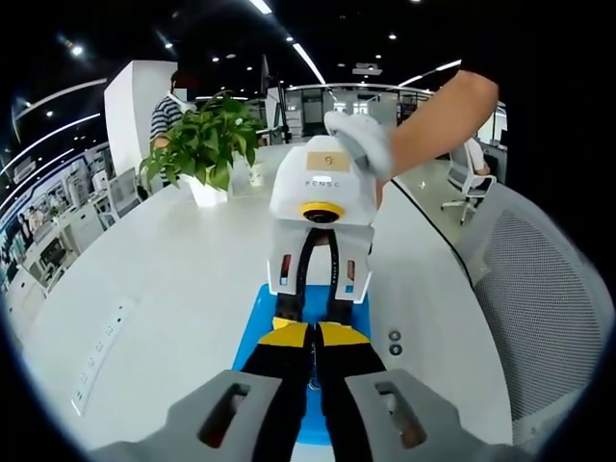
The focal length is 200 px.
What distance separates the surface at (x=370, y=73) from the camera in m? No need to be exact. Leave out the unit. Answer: 4.25
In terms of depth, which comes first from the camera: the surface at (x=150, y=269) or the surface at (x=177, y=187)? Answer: surface at (x=150, y=269)
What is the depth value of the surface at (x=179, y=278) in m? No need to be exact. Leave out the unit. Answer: 0.31
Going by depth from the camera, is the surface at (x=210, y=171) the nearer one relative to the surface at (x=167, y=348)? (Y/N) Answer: N.
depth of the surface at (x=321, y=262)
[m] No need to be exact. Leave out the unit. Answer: 0.34
